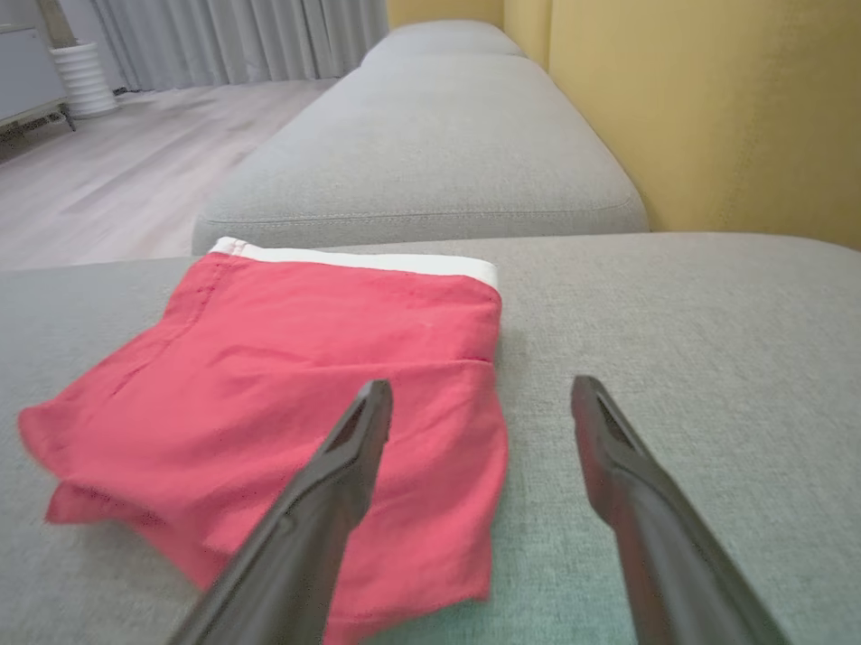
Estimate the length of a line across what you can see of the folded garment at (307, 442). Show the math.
Actual size ≈ 17.4 cm
Edge pixels: (19, 418), (506, 460)
Size in the image = sqrt((506 - 19)^2 + (460 - 418)^2) = 489 px
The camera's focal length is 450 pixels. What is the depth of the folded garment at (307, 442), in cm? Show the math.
Depth = focal length * actual size / size in the image = 450 * 17.4 / 489 = 16.0 cm
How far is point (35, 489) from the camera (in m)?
0.173
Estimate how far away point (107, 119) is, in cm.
243.4
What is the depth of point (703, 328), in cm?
25.2
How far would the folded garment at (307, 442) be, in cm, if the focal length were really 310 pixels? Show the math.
Depth = focal length * actual size / size in the image = 310 * 17.4 / 489 = 11.0 cm
